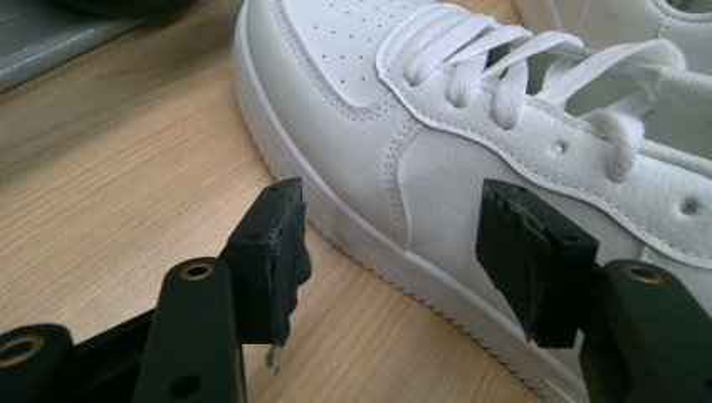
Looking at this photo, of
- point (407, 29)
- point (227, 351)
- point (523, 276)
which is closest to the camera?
point (227, 351)

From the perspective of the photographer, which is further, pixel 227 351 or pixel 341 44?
pixel 341 44

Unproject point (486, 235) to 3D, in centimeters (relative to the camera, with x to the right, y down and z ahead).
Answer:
(3.3, 0.9, 9.2)

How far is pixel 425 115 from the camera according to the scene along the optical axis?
117 mm

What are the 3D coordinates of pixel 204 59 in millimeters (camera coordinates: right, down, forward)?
(-77, -72, 183)

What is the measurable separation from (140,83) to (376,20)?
114mm

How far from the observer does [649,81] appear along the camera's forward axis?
0.11 metres

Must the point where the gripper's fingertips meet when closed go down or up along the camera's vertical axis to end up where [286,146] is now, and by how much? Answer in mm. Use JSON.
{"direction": "up", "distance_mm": 24}

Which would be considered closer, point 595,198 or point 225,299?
point 225,299

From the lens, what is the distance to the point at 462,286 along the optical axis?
129 millimetres

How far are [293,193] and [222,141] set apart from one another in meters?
0.09

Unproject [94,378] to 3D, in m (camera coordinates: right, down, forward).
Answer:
(-0.044, 0.030, 0.061)

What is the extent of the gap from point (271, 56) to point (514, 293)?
0.12m

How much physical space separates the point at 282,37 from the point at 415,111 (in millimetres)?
61

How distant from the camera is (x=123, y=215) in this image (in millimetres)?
143

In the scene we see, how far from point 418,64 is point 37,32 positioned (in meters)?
0.17

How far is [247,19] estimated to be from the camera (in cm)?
15.1

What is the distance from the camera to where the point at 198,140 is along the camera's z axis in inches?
6.48

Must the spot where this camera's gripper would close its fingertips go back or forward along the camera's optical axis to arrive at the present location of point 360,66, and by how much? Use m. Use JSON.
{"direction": "forward", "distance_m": 0.018}

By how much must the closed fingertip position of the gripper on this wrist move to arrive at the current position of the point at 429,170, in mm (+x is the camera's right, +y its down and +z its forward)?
(14, -12, 9)

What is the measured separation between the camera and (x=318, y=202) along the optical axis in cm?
14.5

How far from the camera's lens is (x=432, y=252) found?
5.10 inches

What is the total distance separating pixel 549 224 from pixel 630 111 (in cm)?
6.6

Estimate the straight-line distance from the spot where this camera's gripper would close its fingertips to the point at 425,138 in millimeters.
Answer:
27

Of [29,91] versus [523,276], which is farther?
[29,91]

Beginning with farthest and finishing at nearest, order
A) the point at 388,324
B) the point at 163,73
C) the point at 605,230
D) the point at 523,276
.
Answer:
the point at 163,73 → the point at 388,324 → the point at 605,230 → the point at 523,276

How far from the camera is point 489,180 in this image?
0.353 ft
